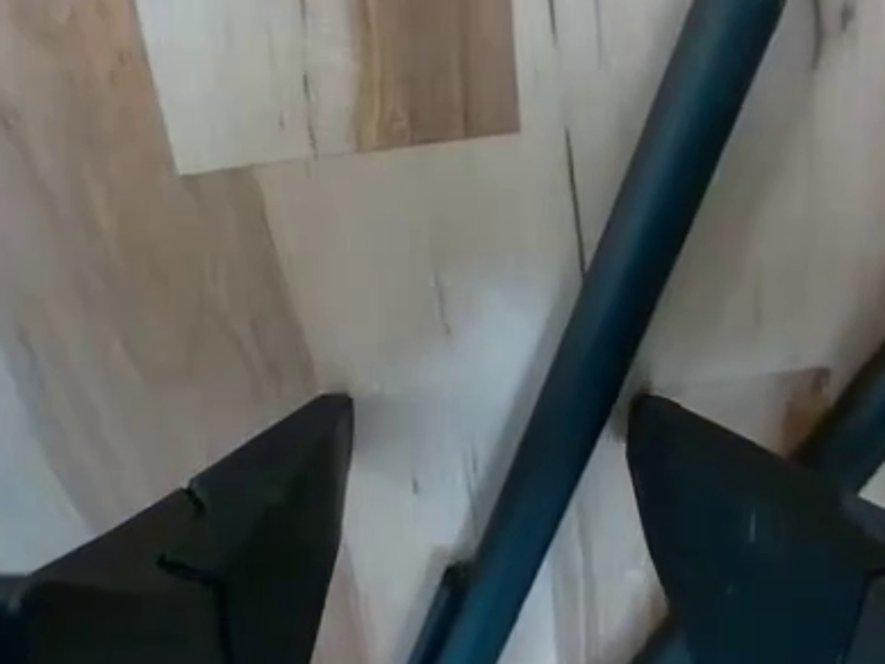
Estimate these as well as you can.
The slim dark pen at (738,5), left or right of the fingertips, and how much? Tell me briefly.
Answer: It's 2.3 centimeters to the right.
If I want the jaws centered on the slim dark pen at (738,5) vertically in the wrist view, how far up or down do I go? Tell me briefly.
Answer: Just 5.9 centimeters up.
